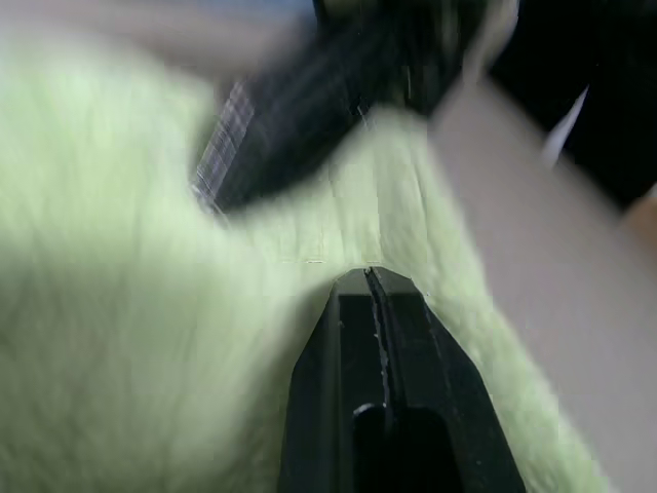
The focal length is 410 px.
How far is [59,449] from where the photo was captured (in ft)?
0.20

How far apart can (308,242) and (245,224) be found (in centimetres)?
1.6

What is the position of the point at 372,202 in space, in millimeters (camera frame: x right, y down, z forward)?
(12, -13, 114)

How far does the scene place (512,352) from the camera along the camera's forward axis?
0.09 metres

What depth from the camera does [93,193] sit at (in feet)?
0.28

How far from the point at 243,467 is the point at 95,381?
1.14 inches

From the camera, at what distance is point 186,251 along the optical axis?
86mm

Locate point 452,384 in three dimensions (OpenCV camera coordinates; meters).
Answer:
(0.019, 0.021, 0.061)

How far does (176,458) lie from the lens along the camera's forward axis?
0.217 feet

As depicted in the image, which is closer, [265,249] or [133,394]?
[133,394]

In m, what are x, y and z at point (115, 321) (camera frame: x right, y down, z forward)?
(-0.039, 0.014, 0.074)

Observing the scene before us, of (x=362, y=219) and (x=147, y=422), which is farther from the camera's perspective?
(x=362, y=219)

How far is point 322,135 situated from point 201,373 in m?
0.06

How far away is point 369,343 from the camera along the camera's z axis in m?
0.07

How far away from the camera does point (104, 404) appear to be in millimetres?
66

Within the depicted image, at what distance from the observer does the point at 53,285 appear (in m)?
0.07

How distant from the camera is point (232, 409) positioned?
0.07 m

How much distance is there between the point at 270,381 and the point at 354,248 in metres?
0.04

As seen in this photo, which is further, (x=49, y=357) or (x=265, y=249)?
(x=265, y=249)
